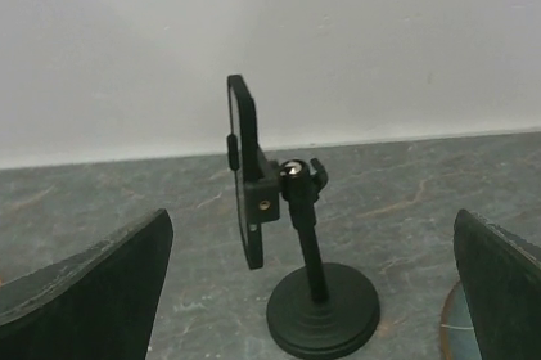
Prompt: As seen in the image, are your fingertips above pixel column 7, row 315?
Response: yes

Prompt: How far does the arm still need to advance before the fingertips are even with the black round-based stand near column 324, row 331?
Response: about 9.5 centimeters

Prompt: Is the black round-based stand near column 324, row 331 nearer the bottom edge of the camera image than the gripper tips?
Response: yes

